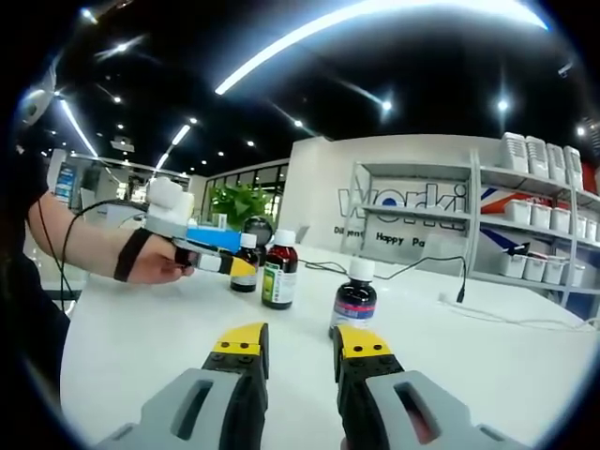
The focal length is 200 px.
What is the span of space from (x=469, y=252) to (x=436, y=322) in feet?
5.662

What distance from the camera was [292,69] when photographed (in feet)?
6.190

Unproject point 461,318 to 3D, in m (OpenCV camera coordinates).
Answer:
(0.293, 0.166, 0.267)

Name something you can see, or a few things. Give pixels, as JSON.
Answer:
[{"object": "white table", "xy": [525, 375]}]

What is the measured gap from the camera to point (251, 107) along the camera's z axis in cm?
279.5

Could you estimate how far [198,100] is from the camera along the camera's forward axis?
2.499 meters

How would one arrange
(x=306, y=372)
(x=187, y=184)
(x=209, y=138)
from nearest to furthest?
(x=306, y=372), (x=209, y=138), (x=187, y=184)

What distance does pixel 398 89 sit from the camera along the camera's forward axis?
182.2 cm

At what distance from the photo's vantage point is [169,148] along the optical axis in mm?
4428

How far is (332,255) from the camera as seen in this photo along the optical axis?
3.361 ft

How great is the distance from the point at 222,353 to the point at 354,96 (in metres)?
2.954

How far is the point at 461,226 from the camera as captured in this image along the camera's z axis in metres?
1.945

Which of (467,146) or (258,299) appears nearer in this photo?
(258,299)

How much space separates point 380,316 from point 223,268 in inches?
9.99

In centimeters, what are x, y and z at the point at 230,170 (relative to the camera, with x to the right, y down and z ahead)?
(-256.7, -202.1, 597.7)

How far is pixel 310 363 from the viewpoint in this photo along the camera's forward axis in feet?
0.531

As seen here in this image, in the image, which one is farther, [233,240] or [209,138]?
[209,138]

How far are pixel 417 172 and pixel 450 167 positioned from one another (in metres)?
0.507
